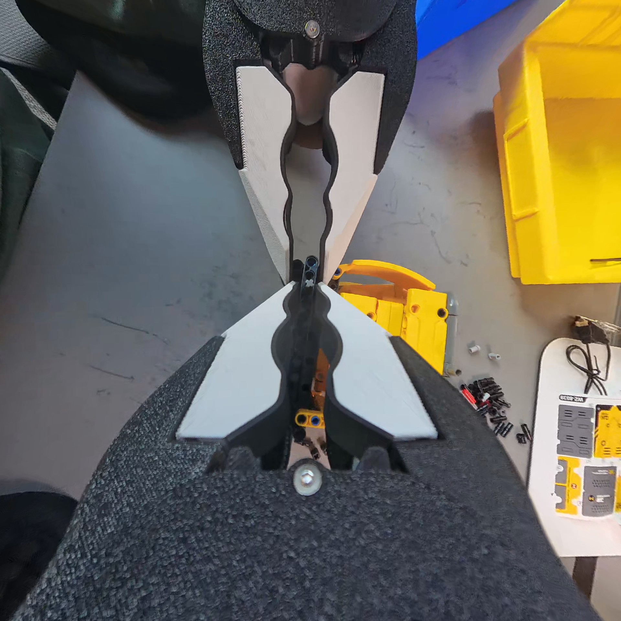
Distance of the surface at column 506, row 138 from the lens?
Answer:
239 mm
Calculate the distance from the surface at column 302, row 382 to the surface at column 364, row 163.
Answer:
118 mm
What distance separates the surface at column 260, row 384 from the camera?
Answer:
76 mm
What's nearer the camera in this picture, the surface at column 302, row 382 or the surface at column 82, row 191?
Answer:
the surface at column 302, row 382
Do you think the surface at column 364, row 163 or the surface at column 129, row 258 is closer to the camera?
Answer:
the surface at column 364, row 163
